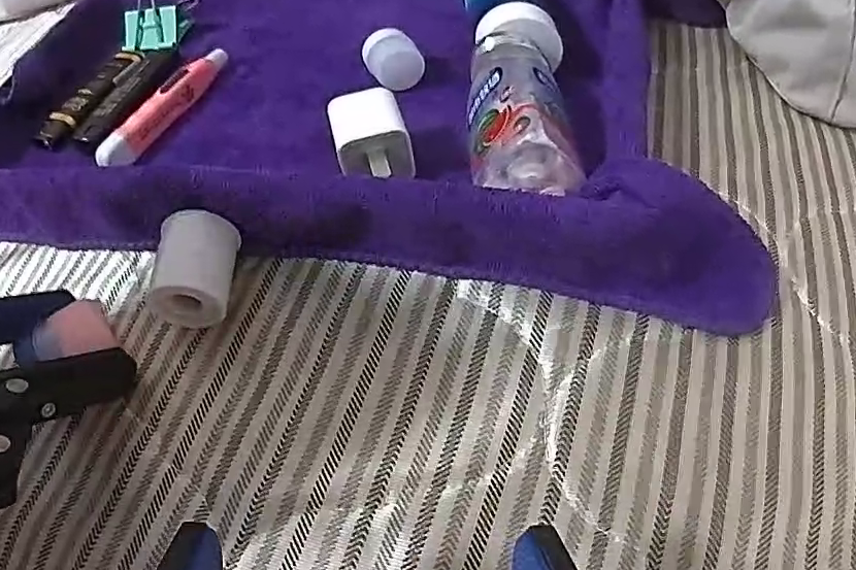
> Suppose the small bottle at x=518, y=118 gets packed so it sits right over the white cylinder at x=191, y=280. In the photo, does the small bottle at x=518, y=118 move left or right?
A. right B. left
B
> A scanner reads this picture one horizontal line at a time, beginning with the bottom line. Which of the white cylinder at x=191, y=280 or the small white cap at x=392, y=57 does it reach first?
A. the small white cap B. the white cylinder
B
> If image x increased to the left instead, would the x of the white cylinder at x=191, y=280 minus the x of the small white cap at x=392, y=57 be positive or negative?
A. negative B. positive
B
